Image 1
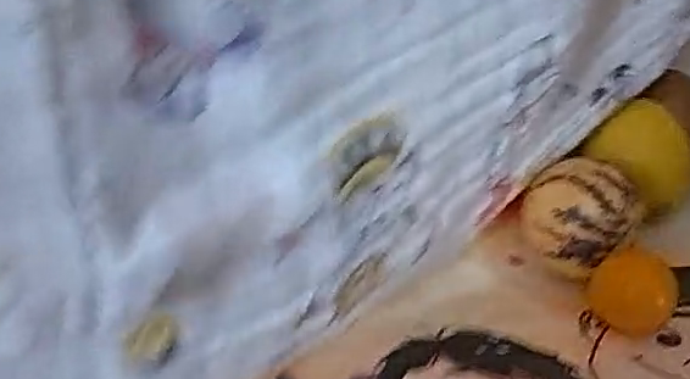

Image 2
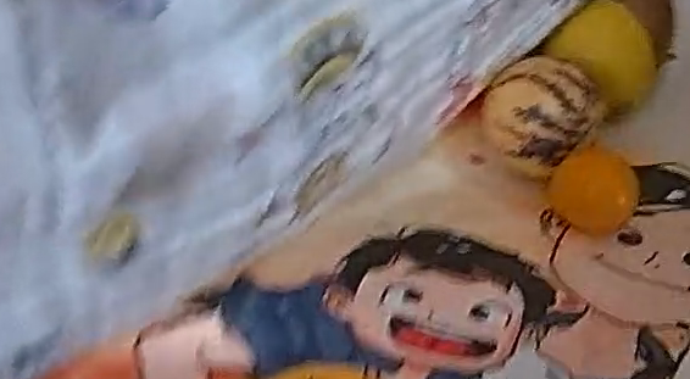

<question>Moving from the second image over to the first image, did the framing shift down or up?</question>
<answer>Up</answer>
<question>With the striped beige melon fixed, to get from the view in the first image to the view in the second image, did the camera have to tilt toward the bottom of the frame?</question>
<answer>Yes</answer>
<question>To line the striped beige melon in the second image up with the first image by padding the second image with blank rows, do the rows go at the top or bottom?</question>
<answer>Top</answer>
